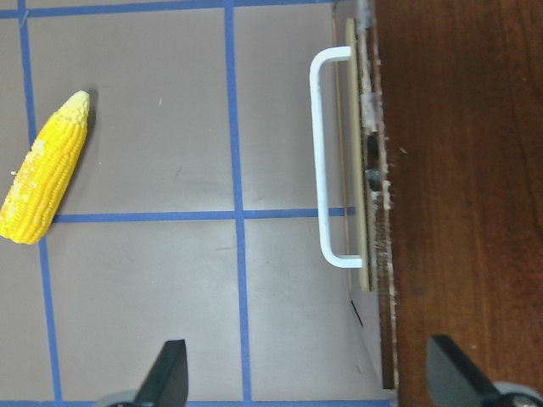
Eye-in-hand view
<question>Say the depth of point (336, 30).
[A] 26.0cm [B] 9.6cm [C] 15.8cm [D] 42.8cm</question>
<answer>D</answer>
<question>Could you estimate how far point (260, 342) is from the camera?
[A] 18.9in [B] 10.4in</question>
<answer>A</answer>
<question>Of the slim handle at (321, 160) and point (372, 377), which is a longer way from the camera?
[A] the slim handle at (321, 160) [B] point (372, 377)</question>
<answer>B</answer>
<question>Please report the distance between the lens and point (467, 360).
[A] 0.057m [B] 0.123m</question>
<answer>B</answer>
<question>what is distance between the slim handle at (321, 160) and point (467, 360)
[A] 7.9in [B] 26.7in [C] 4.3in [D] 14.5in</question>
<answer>A</answer>
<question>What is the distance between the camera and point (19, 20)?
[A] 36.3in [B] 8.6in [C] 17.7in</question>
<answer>C</answer>
